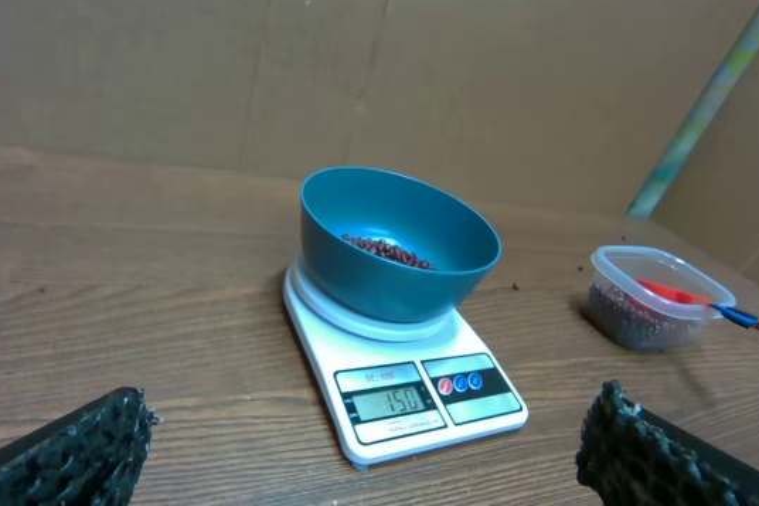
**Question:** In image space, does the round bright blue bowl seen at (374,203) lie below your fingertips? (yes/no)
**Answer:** No.

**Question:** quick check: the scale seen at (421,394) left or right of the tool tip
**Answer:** Right.

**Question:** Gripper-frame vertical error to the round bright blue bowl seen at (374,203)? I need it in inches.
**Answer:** 3.3 in down.

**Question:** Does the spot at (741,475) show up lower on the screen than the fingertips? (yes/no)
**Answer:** Yes.

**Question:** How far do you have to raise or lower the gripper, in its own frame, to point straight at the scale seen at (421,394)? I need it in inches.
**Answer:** 6.5 in down.

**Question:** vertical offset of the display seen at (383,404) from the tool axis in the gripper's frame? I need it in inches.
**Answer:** 6.3 in down.

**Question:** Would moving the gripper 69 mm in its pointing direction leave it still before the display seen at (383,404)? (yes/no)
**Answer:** Yes.

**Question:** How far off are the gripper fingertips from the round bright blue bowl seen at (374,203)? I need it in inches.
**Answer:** 14.4 in.

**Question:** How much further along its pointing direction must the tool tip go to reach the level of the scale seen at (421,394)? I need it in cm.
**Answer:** 18.2 cm.

